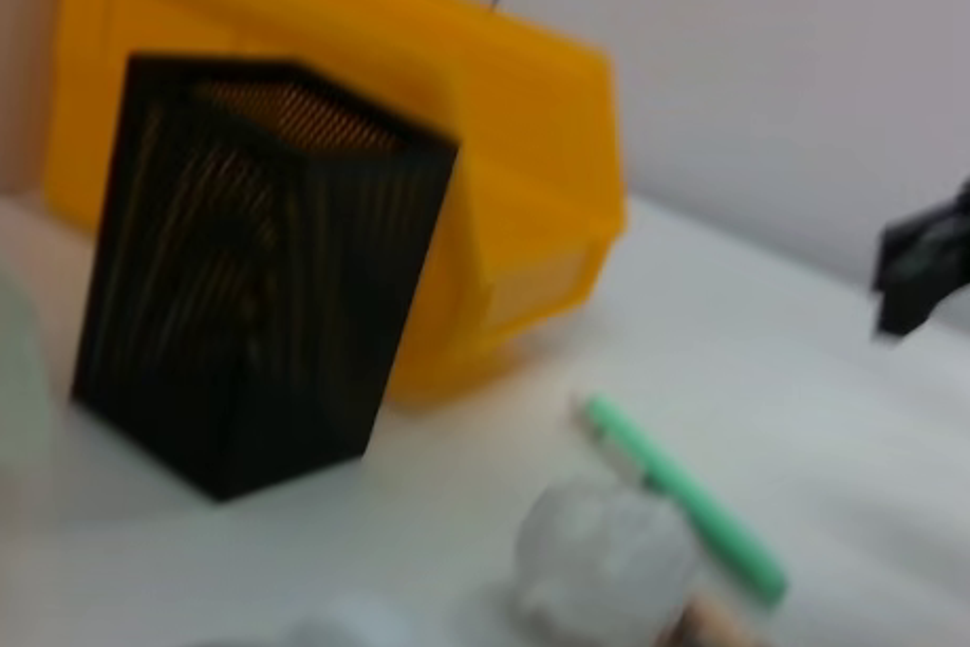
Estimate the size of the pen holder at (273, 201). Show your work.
Real span ≈ 13.7 cm
Edge pixels: (183, 475), (305, 68)
Span in pixels = √((305 - 183)² + (475 - 68)²) = 425 px
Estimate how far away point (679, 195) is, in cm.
90.3
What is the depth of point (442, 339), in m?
0.46
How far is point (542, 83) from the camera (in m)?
0.55
